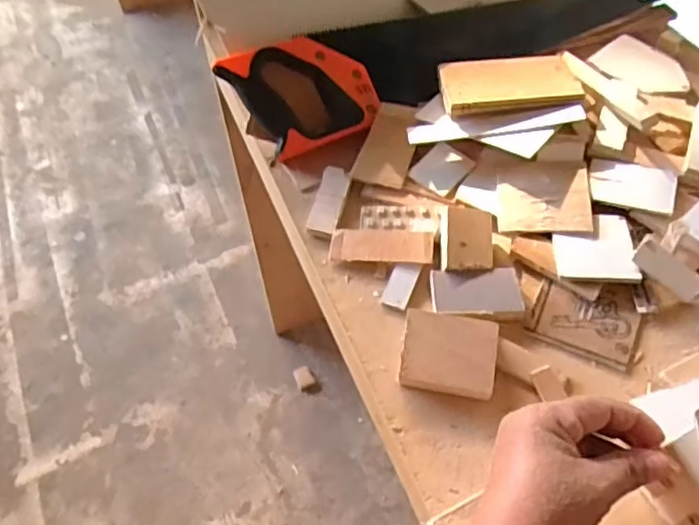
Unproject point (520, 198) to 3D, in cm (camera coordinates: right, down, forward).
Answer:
(16.1, -6.1, 58.0)

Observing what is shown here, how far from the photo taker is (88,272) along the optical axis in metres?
1.597

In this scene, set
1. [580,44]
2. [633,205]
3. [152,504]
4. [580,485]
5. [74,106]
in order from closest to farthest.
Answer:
[580,485] < [633,205] < [580,44] < [152,504] < [74,106]

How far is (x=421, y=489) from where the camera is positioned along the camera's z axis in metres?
0.446

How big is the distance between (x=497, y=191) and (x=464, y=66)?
140 mm

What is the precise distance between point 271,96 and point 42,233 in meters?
1.290

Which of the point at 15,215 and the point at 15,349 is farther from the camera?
the point at 15,215

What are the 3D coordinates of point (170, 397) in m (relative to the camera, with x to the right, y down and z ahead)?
(-0.407, 0.308, 1.402)

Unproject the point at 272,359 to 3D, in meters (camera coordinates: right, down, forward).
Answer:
(-0.179, 0.228, 1.441)

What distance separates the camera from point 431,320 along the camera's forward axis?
1.634ft

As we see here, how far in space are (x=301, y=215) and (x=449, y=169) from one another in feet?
0.500

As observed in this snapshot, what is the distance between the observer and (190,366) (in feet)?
4.747

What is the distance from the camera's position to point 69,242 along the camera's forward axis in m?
1.652

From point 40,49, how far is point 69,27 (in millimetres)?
152

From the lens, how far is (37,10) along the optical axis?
223.3 cm

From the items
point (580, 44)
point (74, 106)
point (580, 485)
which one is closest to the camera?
point (580, 485)

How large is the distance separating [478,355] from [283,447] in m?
0.929

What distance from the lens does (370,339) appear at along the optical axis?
51.7 centimetres

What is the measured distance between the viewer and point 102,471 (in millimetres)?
1310

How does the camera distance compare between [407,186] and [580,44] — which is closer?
[407,186]

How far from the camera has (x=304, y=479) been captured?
1281 mm

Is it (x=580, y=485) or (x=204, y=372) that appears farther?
(x=204, y=372)

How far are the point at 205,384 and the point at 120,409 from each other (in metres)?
0.194
